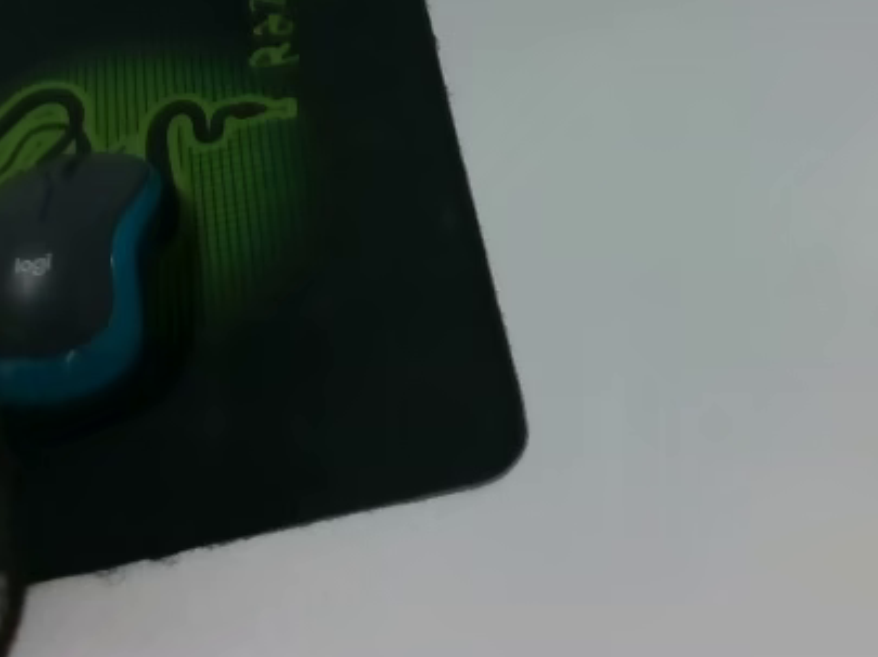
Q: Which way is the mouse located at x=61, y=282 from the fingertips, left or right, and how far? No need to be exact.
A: left 0.13 m
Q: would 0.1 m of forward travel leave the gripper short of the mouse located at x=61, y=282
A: yes
